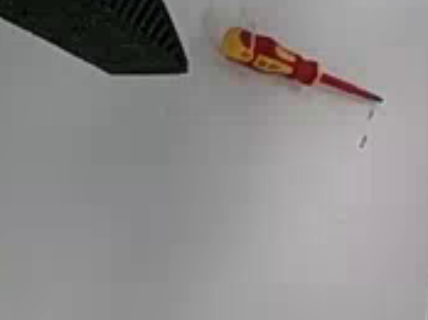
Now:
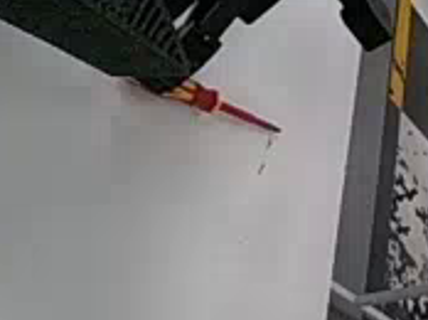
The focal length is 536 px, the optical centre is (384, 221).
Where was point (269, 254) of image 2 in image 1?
[372, 233]
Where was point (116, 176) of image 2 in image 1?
[220, 158]
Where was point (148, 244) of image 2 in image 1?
[253, 228]
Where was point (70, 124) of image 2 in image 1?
[173, 107]
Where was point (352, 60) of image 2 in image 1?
out of view
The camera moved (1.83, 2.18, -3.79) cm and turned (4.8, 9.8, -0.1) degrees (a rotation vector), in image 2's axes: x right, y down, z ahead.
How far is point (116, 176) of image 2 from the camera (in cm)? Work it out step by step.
In image 1: (220, 158)
Lens distortion: small
With the camera's turn undone = (220, 158) rotated by (-4.8, -9.8, 0.1) degrees = (115, 200)
Disparity in y = 200 - 176 = 24 px
Pixels from centre = 200 - 221 = -21 px
Depth = (focal length · move down - pixels from centre · move ahead) / disparity = (536 · 2.18 - (-21) · (-3.79)) / 24 = (1168.48 - 79.59) / 24 = 1088.89 / 24 = 45.4 cm
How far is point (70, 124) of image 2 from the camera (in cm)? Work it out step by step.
In image 1: (173, 107)
Lens distortion: small
With the camera's turn undone = (173, 107) rotated by (-4.8, -9.8, 0.1) degrees = (63, 145)
Disparity in y = 145 - 124 = 21 px
Pixels from centre = 145 - 221 = -76 px
Depth = (focal length · move down - pixels from centre · move ahead) / disparity = (536 · 2.18 - (-76) · (-3.79)) / 21 = (1168.48 - 288.04) / 21 = 880.44 / 21 = 41.9 cm
